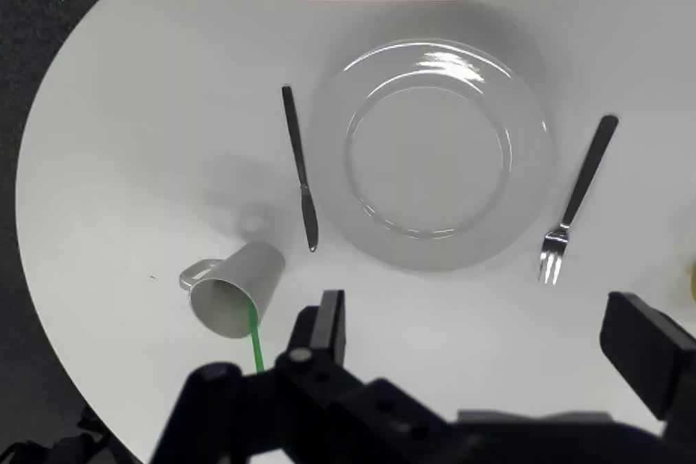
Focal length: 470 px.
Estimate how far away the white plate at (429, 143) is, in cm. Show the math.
Actual span ≈ 25.1 cm
Opposite edges: (308, 164), (551, 145)
Span in the image = √((551 − 308)² + (164 − 145)²) = 244 px
Depth = focal length × actual span ÷ span in the image = 470 × 25.1 ÷ 244 = 48.3 cm
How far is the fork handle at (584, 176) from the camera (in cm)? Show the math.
Actual span ≈ 12.0 cm
Opposite edges: (562, 225), (612, 115)
Span in the image = √((612 − 562)² + (225 − 115)²) = 121 px
Depth = focal length × actual span ÷ span in the image = 470 × 12.0 ÷ 121 = 46.6 cm
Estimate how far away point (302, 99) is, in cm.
50.9
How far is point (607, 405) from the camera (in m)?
0.62
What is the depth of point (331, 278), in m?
0.62
